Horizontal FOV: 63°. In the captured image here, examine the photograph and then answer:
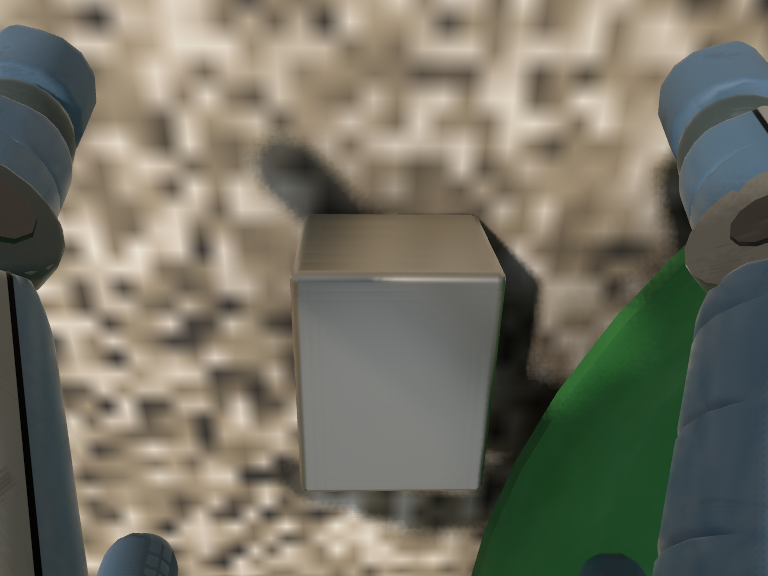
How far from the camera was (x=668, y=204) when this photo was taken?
0.217 m

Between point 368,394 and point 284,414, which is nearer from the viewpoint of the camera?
point 368,394

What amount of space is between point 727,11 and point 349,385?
160mm

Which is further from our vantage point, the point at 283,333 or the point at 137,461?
the point at 137,461

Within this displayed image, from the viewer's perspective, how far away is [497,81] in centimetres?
19.7

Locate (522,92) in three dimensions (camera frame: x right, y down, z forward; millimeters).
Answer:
(44, -62, 198)

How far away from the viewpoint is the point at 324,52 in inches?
7.53

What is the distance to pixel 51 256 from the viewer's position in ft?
0.252

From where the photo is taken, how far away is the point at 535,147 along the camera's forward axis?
20.6cm

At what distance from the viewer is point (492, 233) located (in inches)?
8.65

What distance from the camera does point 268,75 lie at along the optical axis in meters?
0.194

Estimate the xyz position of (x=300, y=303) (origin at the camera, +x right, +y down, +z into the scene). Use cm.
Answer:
(-2.3, 0.4, 17.3)

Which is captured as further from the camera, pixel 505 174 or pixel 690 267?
pixel 505 174

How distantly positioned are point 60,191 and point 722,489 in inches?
3.67

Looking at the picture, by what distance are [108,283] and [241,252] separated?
49mm

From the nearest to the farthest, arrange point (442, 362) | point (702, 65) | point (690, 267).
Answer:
point (690, 267), point (702, 65), point (442, 362)

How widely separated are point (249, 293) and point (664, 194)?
149 mm

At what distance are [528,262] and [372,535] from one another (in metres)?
0.146

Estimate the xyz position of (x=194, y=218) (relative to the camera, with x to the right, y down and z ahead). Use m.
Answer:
(-0.064, -0.024, 0.214)

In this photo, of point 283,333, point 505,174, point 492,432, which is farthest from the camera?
point 492,432

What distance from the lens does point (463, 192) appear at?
0.213 m

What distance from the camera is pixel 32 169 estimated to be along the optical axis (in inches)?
3.40

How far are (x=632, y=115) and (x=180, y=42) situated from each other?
0.470 ft
